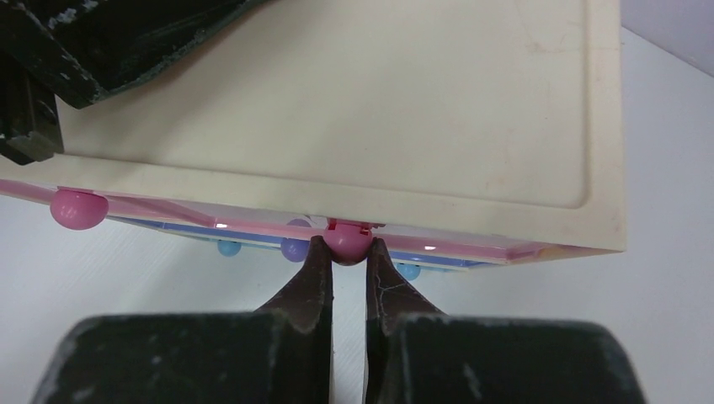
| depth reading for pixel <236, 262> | 0.340 m |
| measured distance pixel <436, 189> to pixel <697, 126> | 0.389 m |
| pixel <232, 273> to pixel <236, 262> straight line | 0.011 m |
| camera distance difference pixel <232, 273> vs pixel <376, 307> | 0.257 m |
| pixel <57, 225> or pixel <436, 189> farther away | pixel <57, 225> |
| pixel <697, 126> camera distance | 0.340 m |
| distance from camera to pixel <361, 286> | 0.093 m |
